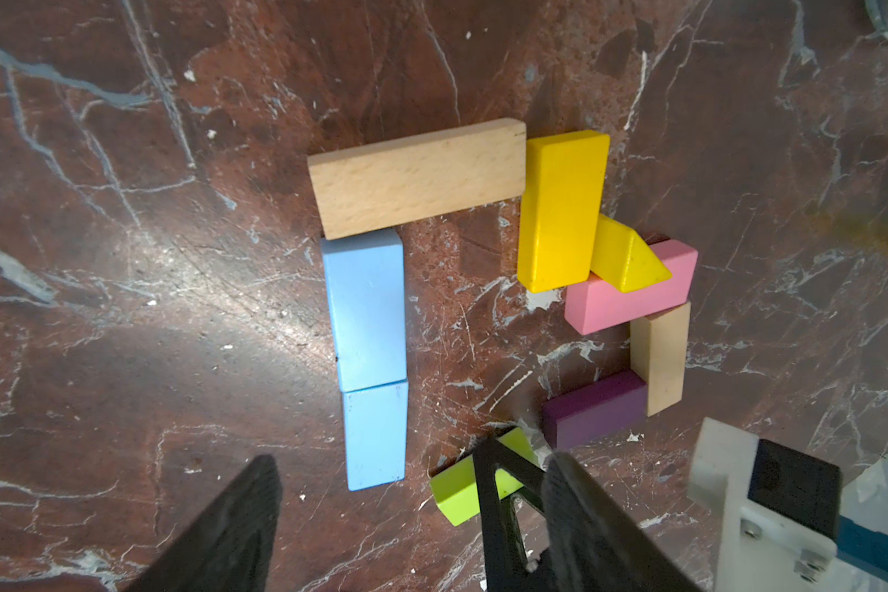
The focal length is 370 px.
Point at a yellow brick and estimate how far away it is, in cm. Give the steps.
Position in the image: (566, 159)
Edges: (554, 288), (569, 133)
Span in the image = sqrt((569 - 554)^2 + (288 - 133)^2) = 156 px
True span: about 6.1 cm
Depth = focal length * true span / span in the image = 370 * 6.1 / 156 = 14.5 cm
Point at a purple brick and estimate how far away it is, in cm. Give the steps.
Position in the image: (596, 410)
Edges: (543, 430), (647, 391)
Span in the image = sqrt((647 - 543)^2 + (430 - 391)^2) = 111 px
True span: about 6.4 cm
Depth = focal length * true span / span in the image = 370 * 6.4 / 111 = 21.3 cm
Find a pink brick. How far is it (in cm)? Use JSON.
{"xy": [599, 308], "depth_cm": 17.6}
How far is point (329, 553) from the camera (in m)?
0.225
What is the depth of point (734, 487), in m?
0.154
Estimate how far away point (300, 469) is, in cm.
18.9
